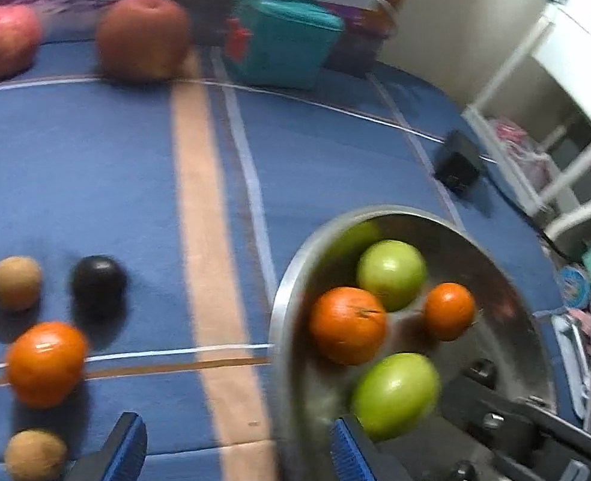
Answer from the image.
<question>How far is the teal box at x=280, y=42 from where the picture was taken?</question>
<answer>Roughly 0.282 m from the viewpoint.</answer>
<question>Let me know whether the plate at x=289, y=290 is farther from the camera than 0.07 m. Yes or no?</question>
<answer>yes</answer>
<question>Which is farther from the spot the photo was taken from, the spot at pixel x=382, y=106 or the dark plum at x=98, y=279?</question>
<answer>That's the spot at pixel x=382, y=106.</answer>
